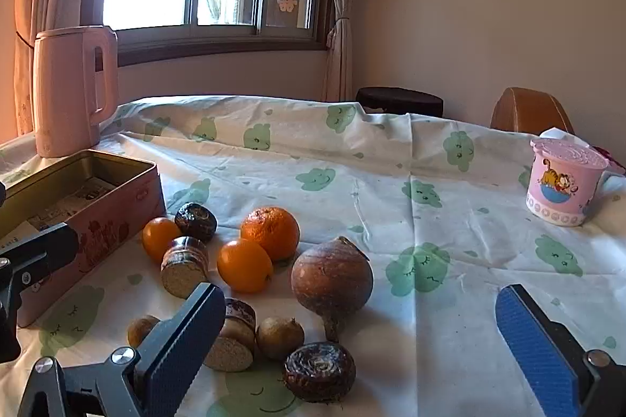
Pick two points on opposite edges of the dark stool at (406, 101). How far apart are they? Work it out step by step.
Real size ≈ 57.4 cm
Opposite edges: (356, 97), (442, 105)
Size in the image = √((442 - 356)² + (105 - 97)²) = 86 px
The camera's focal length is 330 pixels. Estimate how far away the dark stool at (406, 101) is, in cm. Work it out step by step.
Distance = focal length · real size / size in the image = 330 · 57.4 / 86 = 220.3 cm
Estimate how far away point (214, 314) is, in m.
0.097
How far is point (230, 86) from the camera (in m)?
1.604
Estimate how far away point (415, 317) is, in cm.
20.0
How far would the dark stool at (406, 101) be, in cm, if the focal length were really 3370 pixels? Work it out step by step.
Distance = focal length · real size / size in the image = 3370 · 57.4 / 86 = 2249.3 cm
